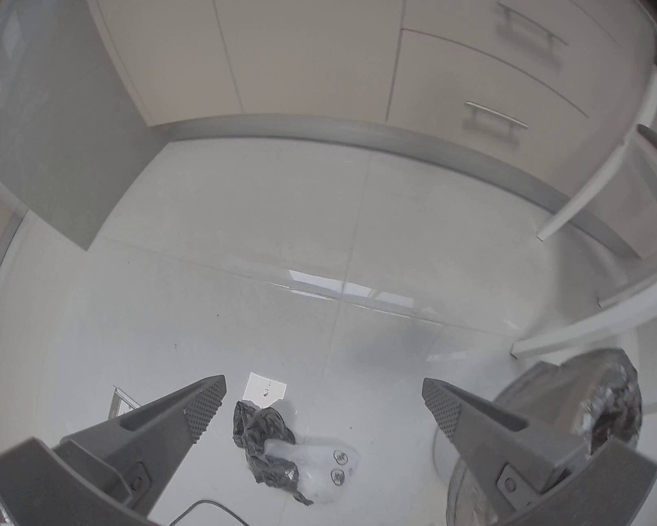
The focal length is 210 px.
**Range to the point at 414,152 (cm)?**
55.4 cm

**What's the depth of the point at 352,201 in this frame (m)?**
0.483 m

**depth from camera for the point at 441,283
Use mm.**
391 mm

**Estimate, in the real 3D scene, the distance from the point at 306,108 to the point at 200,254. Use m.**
0.431 m

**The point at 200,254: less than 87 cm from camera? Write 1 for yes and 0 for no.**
1

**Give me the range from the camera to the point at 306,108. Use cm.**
45.7 cm

